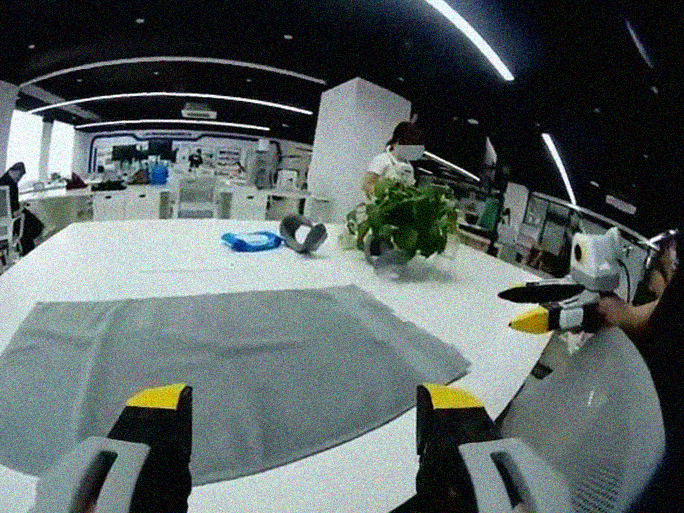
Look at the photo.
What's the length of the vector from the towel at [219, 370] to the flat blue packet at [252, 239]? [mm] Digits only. 558
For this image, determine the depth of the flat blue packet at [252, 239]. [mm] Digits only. 773
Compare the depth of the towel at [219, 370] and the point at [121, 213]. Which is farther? point at [121, 213]
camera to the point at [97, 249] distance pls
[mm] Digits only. 500
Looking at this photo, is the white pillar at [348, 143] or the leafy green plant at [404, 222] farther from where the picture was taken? white pillar
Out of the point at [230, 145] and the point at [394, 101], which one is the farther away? point at [230, 145]
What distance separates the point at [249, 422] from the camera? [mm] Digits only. 207
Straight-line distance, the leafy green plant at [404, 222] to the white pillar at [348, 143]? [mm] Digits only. 2884
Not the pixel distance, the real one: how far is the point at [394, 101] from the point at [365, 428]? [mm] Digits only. 4153
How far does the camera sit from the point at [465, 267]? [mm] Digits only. 1059
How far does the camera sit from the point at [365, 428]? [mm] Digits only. 231
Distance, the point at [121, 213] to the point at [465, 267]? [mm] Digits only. 2934
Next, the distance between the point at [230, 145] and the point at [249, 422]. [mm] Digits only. 6530
